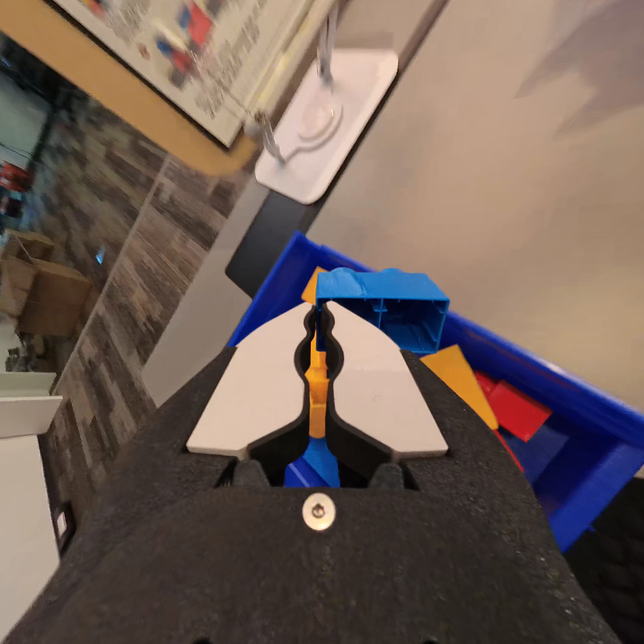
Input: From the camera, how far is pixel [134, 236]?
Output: Somewhere near 231.3 cm.
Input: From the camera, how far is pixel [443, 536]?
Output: Somewhere near 4.7 cm.
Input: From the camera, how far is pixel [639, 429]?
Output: Somewhere near 14.0 cm.
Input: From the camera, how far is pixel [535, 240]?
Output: Somewhere near 25.3 cm.
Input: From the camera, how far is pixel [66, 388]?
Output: Somewhere near 245.1 cm.
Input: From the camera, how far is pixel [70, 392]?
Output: Somewhere near 239.6 cm.
